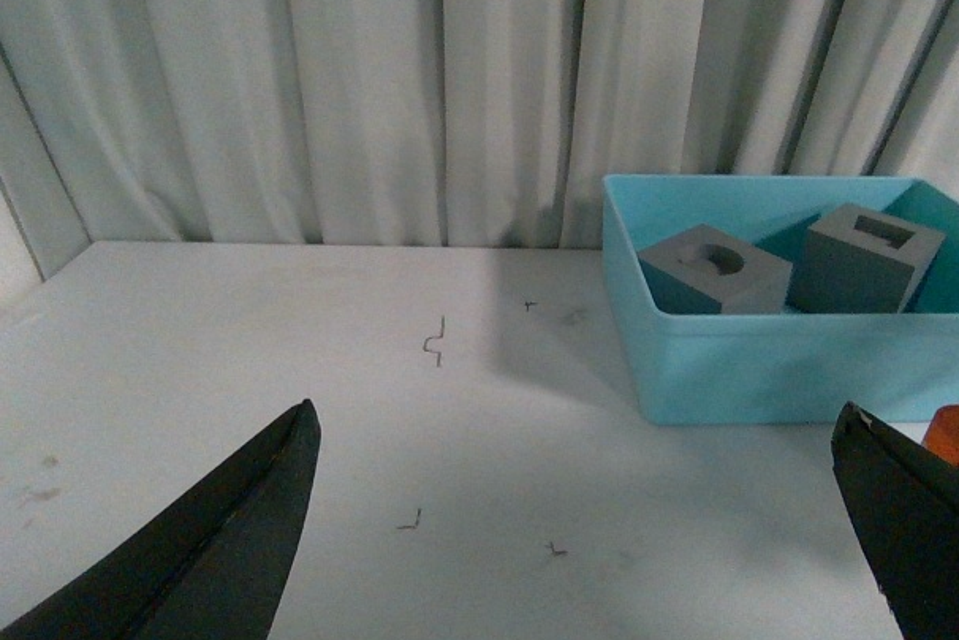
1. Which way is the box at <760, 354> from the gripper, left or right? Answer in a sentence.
The side of the gripper that the box at <760, 354> is on is the right.
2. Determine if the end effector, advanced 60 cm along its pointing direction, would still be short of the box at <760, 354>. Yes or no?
No
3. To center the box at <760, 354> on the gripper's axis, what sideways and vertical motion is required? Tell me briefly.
Shift 16.2 cm right and 18.6 cm down.
